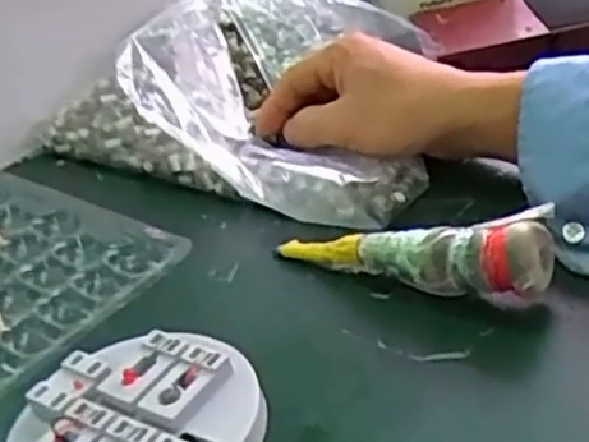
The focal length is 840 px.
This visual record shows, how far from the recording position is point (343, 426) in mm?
367

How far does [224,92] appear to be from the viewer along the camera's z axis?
1.931ft

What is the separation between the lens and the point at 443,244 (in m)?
0.40

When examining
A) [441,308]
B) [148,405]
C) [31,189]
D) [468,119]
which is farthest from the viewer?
[31,189]

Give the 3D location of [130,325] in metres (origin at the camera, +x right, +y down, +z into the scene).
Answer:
(-0.076, 0.049, 0.422)

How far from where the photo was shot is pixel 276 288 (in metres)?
0.45

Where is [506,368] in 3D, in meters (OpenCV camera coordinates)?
(0.096, 0.068, 0.377)

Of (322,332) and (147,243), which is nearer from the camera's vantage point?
(322,332)

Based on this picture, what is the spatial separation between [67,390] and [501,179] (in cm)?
26.1

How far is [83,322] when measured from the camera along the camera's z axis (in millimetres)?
443

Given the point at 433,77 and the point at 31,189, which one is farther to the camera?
the point at 31,189

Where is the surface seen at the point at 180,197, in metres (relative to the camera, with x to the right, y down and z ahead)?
(-0.068, -0.015, 0.537)

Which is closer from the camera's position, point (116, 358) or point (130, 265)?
point (116, 358)

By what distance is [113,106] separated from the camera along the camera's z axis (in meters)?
0.59

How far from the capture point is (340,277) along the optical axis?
17.61 inches

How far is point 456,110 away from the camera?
0.46 meters

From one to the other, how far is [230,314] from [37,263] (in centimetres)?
13.0

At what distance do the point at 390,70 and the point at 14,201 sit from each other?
0.25 metres

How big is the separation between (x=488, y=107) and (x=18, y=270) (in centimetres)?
27.5

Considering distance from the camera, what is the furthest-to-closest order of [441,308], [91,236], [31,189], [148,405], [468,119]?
1. [31,189]
2. [91,236]
3. [468,119]
4. [441,308]
5. [148,405]

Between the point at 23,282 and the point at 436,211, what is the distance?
22.9 centimetres

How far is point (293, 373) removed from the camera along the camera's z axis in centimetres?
39.2
